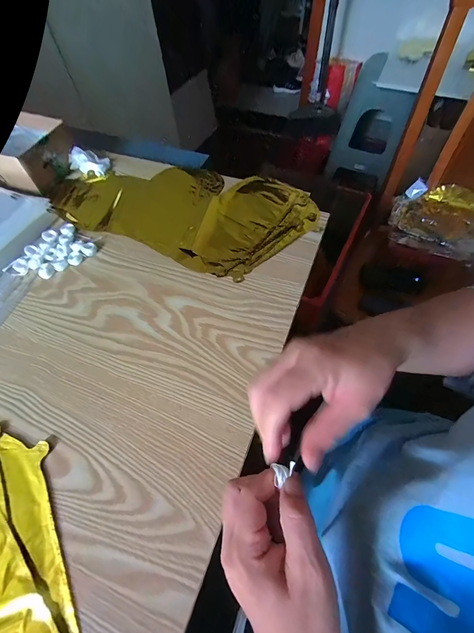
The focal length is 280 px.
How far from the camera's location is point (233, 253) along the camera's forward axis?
1.381ft

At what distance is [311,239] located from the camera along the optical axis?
43.3cm

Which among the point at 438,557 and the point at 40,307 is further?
the point at 40,307

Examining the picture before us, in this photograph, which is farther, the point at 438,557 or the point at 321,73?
the point at 321,73

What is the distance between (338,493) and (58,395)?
1.128 feet

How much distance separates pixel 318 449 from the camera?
0.622 feet

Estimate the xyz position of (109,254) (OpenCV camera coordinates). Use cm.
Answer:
(-19.9, -9.6, 44.1)

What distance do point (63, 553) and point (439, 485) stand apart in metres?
0.317

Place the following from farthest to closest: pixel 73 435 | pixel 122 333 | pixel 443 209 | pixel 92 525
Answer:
pixel 443 209
pixel 122 333
pixel 73 435
pixel 92 525

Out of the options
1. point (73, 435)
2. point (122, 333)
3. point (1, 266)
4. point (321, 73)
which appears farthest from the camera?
point (321, 73)

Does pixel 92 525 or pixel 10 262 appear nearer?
pixel 92 525

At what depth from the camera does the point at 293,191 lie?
0.494 metres

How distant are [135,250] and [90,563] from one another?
1.235ft

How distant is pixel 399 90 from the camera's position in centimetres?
137.7

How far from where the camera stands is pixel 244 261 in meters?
0.416

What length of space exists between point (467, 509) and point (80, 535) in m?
0.310

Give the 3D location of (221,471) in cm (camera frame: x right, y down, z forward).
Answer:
(-1.6, 15.2, 27.8)

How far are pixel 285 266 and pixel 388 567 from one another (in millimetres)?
328

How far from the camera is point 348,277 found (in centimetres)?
85.2

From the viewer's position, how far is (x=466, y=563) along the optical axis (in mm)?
172

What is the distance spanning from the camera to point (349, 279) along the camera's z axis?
2.799ft

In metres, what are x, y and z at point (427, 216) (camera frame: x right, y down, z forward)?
(0.545, -0.287, 0.810)

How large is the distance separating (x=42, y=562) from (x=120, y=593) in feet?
0.251
